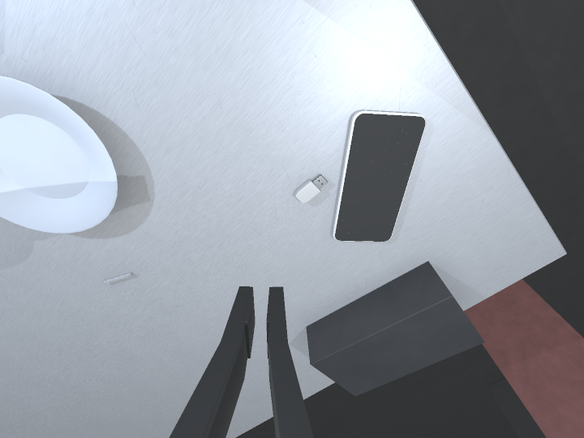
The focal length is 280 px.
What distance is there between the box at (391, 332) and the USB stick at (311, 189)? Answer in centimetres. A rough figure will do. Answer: approx. 22 centimetres
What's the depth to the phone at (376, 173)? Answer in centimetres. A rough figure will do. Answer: approx. 30 centimetres
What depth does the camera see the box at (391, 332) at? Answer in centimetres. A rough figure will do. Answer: approx. 36 centimetres
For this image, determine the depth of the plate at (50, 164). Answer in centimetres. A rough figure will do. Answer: approx. 28 centimetres
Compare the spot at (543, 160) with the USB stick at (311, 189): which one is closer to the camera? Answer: the USB stick at (311, 189)
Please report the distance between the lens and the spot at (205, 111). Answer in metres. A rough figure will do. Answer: approx. 0.27 metres
